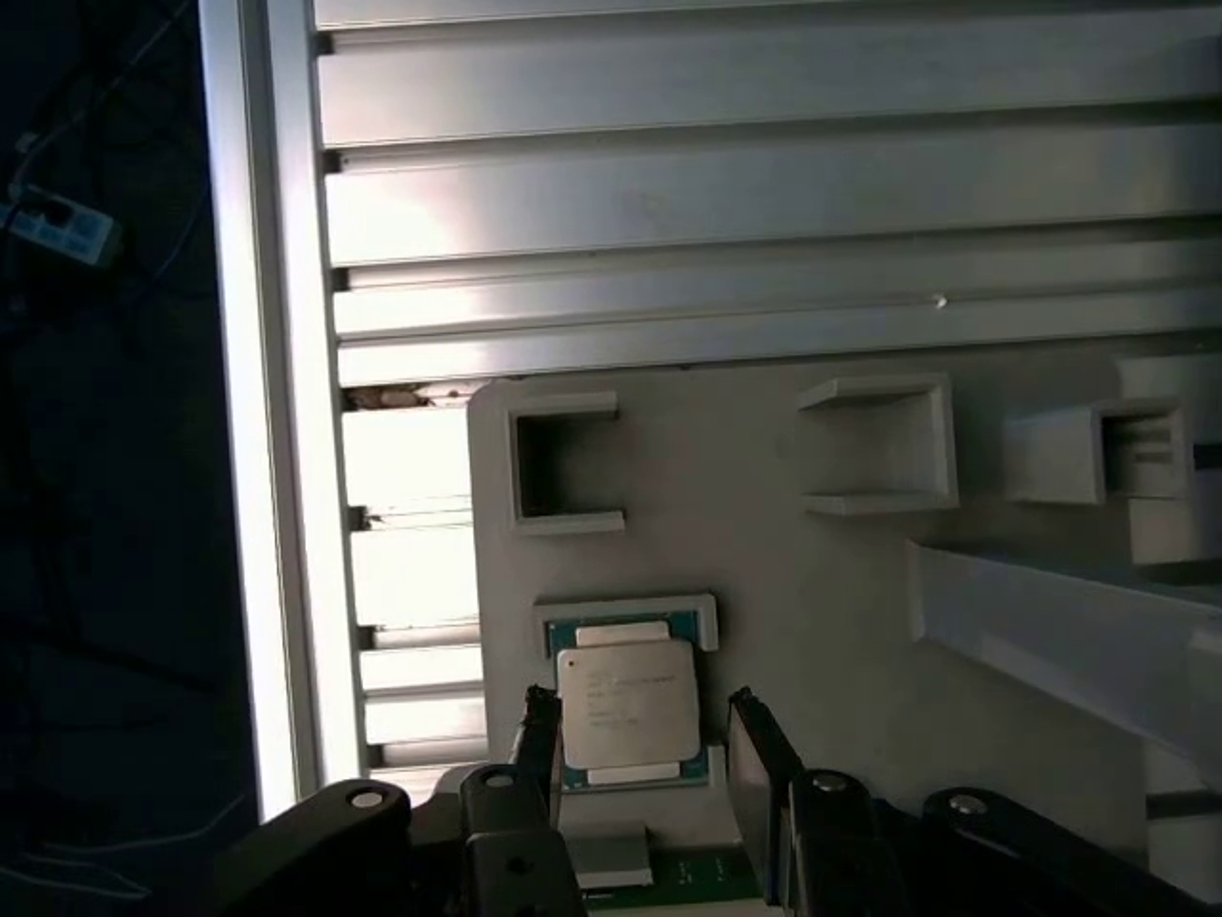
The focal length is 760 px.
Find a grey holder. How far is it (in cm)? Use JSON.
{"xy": [881, 430], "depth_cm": 24.6}
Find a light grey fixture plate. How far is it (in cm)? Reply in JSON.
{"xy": [707, 449], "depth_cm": 24.7}
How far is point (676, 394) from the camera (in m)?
0.247
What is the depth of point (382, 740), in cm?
25.2
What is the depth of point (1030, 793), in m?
0.250
